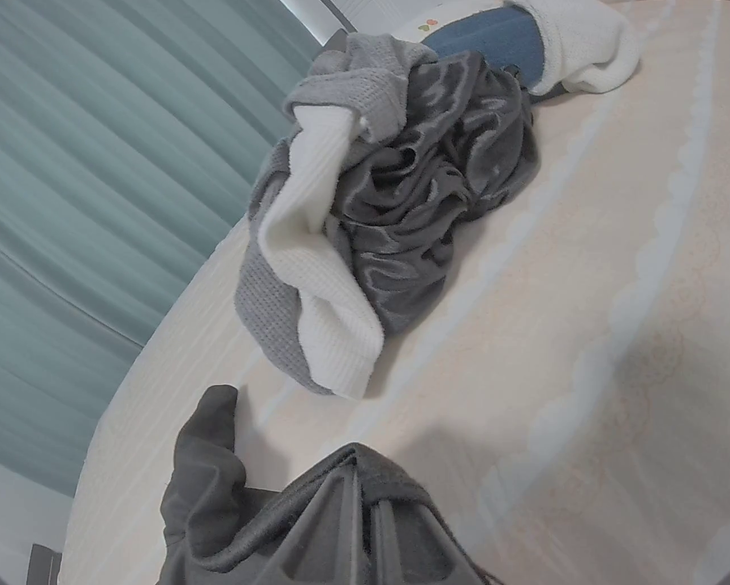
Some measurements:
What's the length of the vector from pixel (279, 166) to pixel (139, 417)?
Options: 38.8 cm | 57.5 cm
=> 57.5 cm
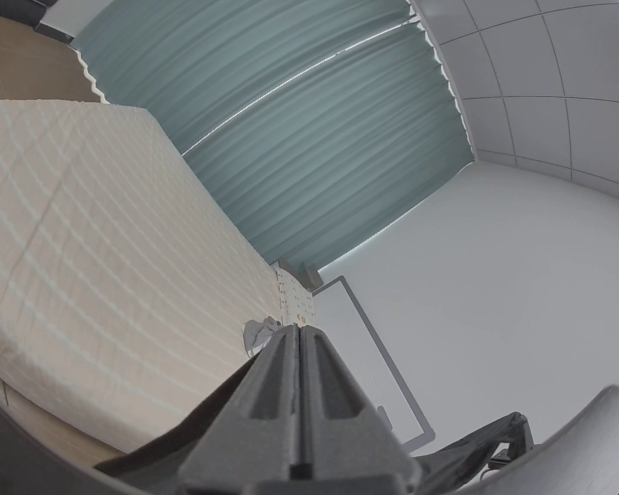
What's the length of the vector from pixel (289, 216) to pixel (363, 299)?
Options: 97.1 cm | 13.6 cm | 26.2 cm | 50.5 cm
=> 97.1 cm
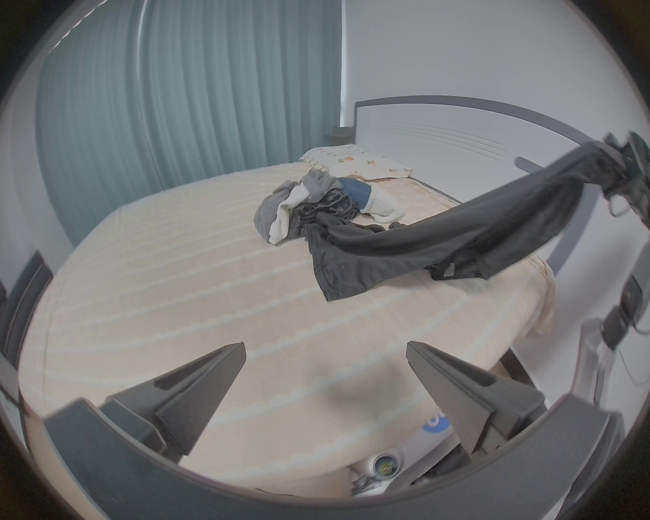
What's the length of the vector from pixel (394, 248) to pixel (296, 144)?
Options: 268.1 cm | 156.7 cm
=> 156.7 cm
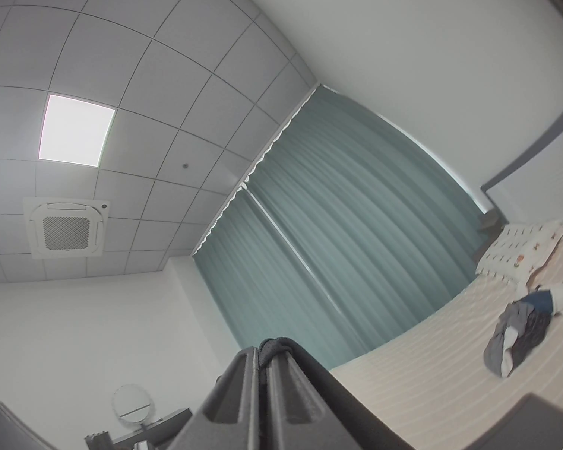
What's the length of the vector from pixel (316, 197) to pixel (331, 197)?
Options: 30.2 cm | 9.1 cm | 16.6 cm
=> 16.6 cm
